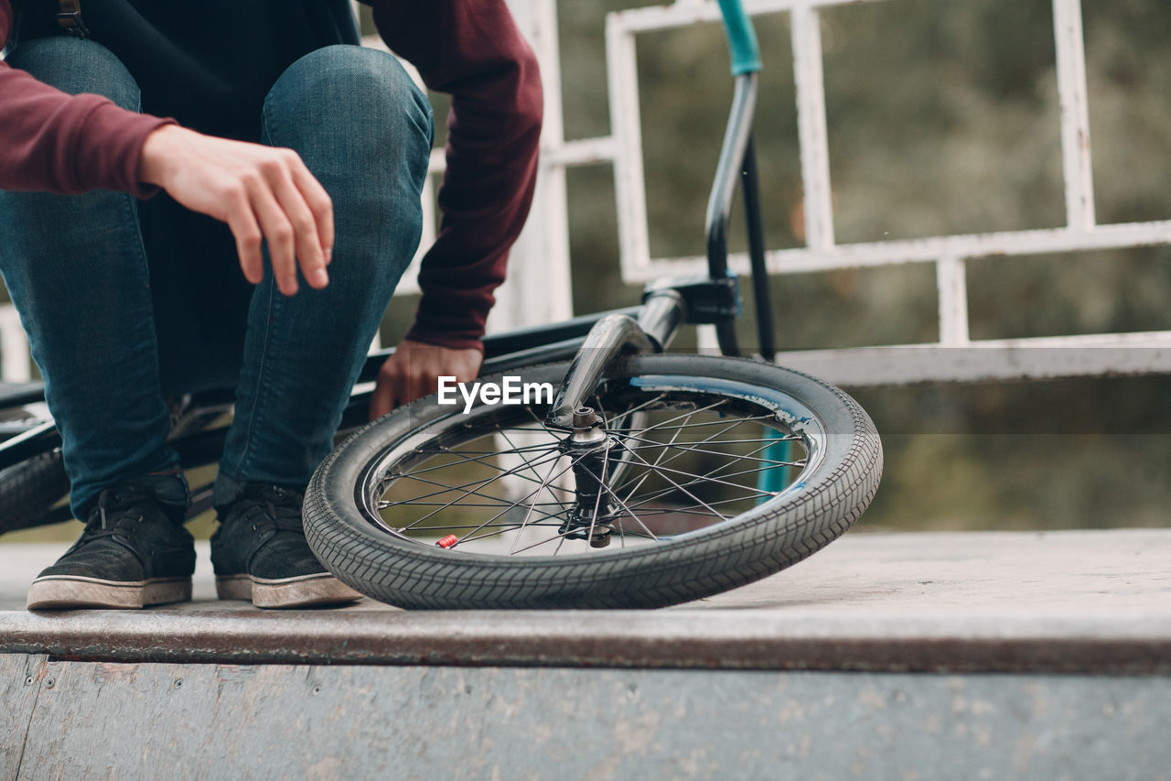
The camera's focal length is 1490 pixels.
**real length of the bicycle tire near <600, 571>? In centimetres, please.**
44 cm.

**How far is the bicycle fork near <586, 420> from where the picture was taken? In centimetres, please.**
129 cm.

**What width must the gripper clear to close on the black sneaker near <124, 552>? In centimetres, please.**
10 cm.

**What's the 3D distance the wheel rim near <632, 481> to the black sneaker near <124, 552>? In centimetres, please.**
45 cm.

